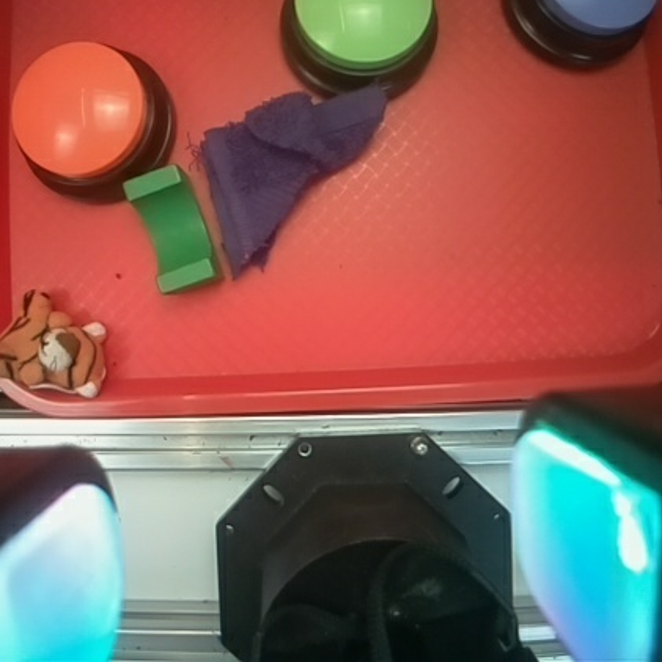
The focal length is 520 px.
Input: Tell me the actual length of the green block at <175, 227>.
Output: approx. 2.4 in
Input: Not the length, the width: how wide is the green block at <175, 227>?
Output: approx. 1.2 in
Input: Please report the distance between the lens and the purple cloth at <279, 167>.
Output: approx. 10.6 in
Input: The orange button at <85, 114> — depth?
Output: approx. 9.9 in
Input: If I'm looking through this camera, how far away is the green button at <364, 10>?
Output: approx. 10.1 in
